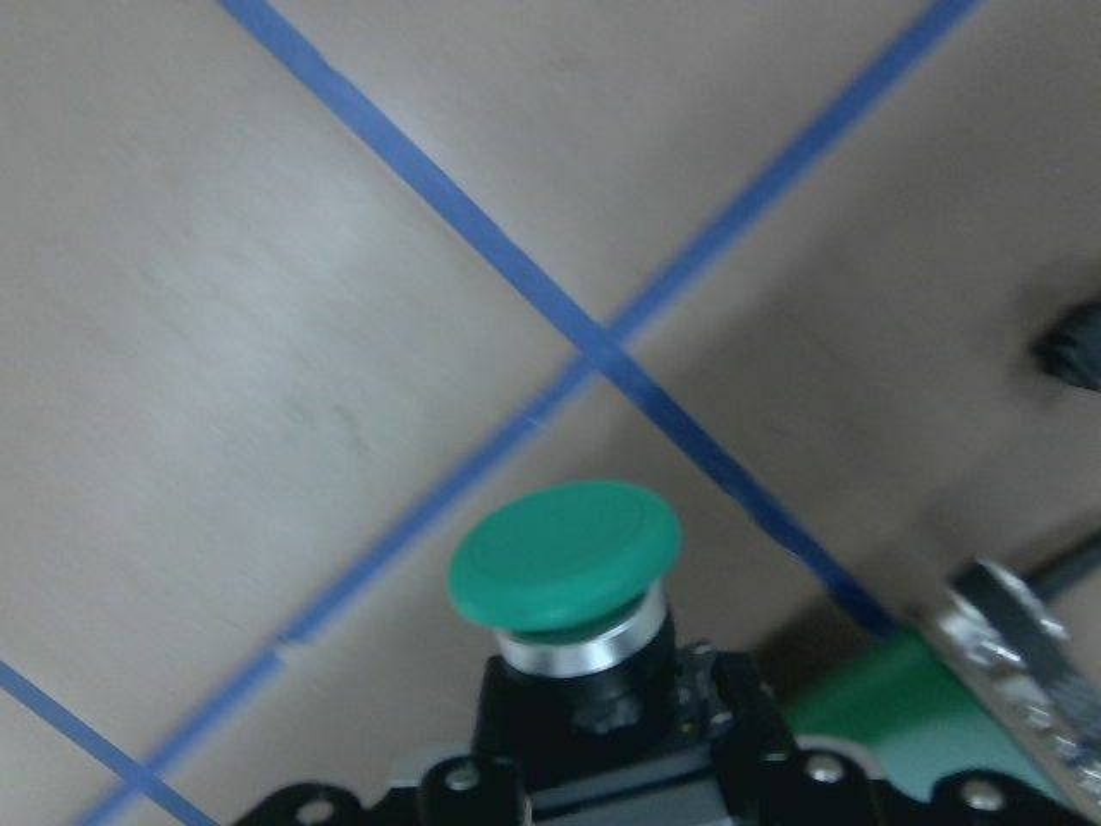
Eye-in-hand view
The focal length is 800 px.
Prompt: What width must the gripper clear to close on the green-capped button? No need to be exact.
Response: ~43 millimetres

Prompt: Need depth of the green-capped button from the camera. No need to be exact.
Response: ~139 millimetres

